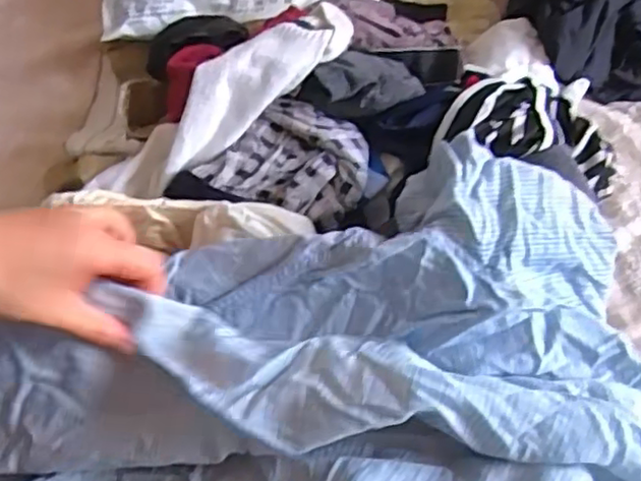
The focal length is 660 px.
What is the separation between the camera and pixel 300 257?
0.42 metres

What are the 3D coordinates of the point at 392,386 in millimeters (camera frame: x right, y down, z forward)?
(37, 74, 335)

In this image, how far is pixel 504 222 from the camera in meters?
0.40

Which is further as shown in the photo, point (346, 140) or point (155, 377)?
point (346, 140)

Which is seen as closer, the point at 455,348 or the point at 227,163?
the point at 455,348

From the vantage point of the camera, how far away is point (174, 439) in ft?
1.28

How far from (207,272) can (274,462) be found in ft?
0.44

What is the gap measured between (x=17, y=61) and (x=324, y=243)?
480mm

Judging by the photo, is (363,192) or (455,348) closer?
(455,348)

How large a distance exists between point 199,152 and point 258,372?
0.20m

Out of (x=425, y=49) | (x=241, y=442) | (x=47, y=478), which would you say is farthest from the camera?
(x=425, y=49)

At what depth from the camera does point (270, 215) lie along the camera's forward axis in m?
0.46

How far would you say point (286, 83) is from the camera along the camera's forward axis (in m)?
0.50

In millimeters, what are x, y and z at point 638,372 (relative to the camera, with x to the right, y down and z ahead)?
(181, 75, 366)

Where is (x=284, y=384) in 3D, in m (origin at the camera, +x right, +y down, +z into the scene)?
(-0.019, 0.077, 0.356)

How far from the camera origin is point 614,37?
569 millimetres

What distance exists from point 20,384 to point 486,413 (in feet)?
0.94

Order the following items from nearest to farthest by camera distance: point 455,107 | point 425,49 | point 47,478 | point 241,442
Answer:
point 241,442 → point 47,478 → point 455,107 → point 425,49

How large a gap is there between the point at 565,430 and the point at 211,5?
0.49 m

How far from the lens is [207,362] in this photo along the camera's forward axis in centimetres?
38.9

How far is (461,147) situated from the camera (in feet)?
1.40

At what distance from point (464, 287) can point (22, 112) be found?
501 millimetres

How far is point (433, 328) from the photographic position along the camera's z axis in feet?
1.28
